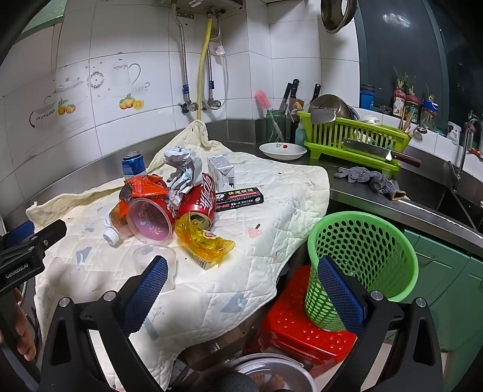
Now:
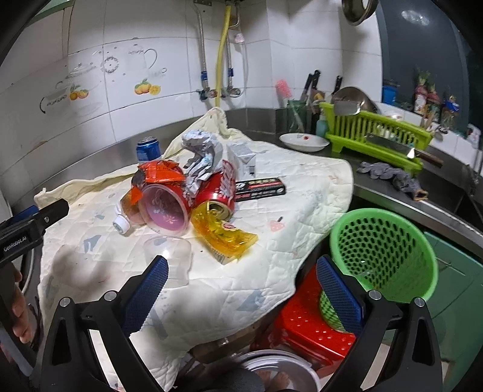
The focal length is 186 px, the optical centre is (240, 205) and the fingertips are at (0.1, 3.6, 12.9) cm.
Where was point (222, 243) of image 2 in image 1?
[203, 250]
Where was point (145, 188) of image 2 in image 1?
[132, 202]
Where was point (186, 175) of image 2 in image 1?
[169, 188]
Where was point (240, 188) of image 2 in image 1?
[220, 199]
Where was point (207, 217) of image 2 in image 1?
[189, 227]
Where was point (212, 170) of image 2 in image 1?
[192, 183]
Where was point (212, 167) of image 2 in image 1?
[192, 181]
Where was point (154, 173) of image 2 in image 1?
[140, 188]
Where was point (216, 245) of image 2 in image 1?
[198, 252]
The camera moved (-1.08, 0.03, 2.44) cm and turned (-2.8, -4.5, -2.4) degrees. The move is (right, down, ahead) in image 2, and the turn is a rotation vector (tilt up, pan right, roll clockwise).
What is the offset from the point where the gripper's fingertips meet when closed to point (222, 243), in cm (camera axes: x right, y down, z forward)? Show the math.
Same point in image 1: (203, 250)
Lens distortion: small
Without the rotation = (203, 250) rotated by (2.8, 4.5, 2.4) degrees = (217, 239)
Shift in x = 217 - 222 = -5 px, too small to triangulate
Depth by eye ≈ 23.0 cm
Right of the camera = (x - centre x) * depth / focal length = (222 - 240) * 23.0 / 186 = -2.2 cm
Down from the camera = (y - centre y) * depth / focal length = (243 - 205) * 23.0 / 186 = 4.7 cm
Offset = (right, down, depth) - fingertips = (-2.2, 4.7, 23.0) - (0.1, 3.6, 12.9) = (-2.3, 1.1, 10.1) cm
Between the fingers? no
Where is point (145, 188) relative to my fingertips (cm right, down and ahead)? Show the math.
Same point in image 1: (132, 202)
Lens distortion: too large to triangulate
Depth by eye ≈ 25.6 cm
Right of the camera ≈ -14.5 cm
Down from the camera ≈ -2.6 cm
Offset = (right, down, depth) - fingertips = (-14.5, -2.6, 25.6) - (0.1, 3.6, 12.9) = (-14.6, -6.2, 12.7) cm
Between the fingers? no
